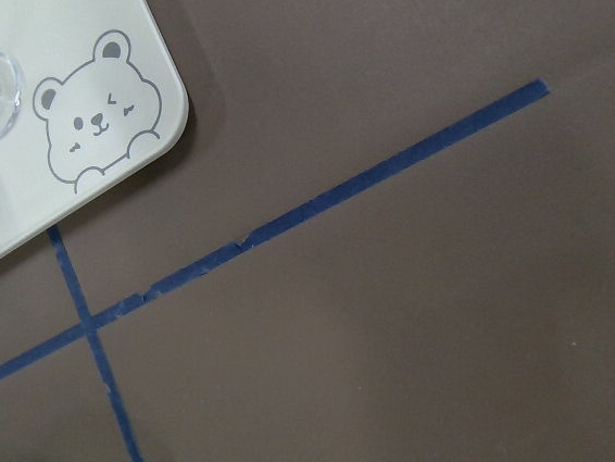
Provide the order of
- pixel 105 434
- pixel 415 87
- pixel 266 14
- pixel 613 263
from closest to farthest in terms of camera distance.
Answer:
pixel 613 263, pixel 415 87, pixel 266 14, pixel 105 434

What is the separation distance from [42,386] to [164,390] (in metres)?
0.104

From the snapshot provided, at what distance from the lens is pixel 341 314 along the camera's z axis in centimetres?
29.5

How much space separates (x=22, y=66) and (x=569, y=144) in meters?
0.376

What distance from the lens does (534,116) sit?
0.264 meters

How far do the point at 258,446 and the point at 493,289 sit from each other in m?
0.169

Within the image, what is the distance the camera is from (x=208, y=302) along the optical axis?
32.2cm

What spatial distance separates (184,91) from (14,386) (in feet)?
0.831

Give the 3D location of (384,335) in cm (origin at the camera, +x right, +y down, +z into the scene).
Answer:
(4.3, 5.9, 28.8)

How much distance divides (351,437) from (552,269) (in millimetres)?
145

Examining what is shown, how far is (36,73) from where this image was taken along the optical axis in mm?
367

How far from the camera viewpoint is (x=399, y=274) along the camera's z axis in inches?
11.22

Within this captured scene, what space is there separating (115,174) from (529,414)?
0.286 metres

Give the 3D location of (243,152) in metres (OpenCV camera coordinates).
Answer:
(-0.040, -0.049, 0.316)

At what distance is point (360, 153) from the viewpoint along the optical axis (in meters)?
0.293

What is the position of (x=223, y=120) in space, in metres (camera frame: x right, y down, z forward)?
(-0.054, -0.071, 0.320)

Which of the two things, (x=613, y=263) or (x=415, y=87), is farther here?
(x=415, y=87)

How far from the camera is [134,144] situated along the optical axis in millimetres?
338

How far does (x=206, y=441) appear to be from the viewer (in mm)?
321

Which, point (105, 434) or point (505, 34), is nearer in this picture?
point (505, 34)

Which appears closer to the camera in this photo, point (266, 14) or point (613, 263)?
point (613, 263)

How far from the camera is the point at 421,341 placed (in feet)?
0.923

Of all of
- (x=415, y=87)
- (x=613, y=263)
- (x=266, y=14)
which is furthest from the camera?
(x=266, y=14)
